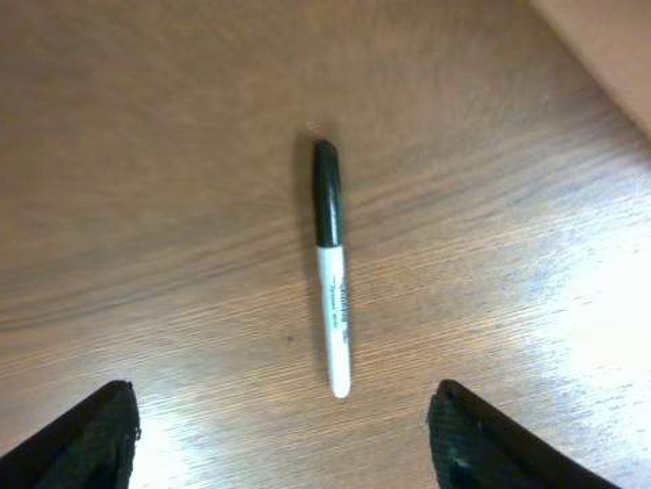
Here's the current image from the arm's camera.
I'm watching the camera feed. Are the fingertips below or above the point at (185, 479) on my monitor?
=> above
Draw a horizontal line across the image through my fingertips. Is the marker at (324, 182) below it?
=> no
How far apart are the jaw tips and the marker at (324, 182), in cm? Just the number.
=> 12.8
